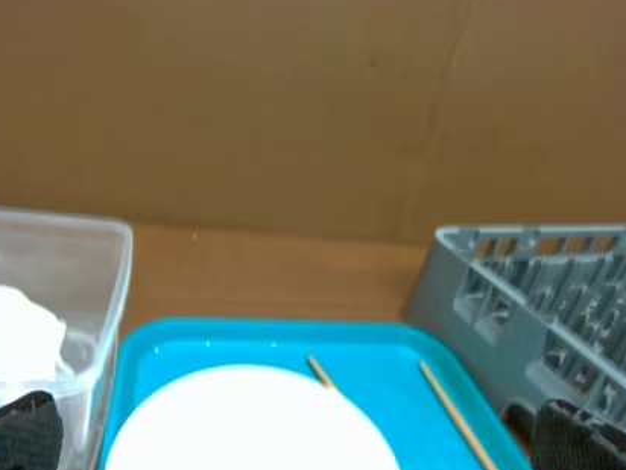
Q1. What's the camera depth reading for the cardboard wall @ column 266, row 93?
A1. 581 millimeters.

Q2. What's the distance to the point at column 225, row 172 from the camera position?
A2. 614 millimeters.

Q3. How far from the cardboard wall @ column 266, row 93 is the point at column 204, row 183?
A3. 134 millimeters.

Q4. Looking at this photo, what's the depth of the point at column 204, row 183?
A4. 615 millimeters.

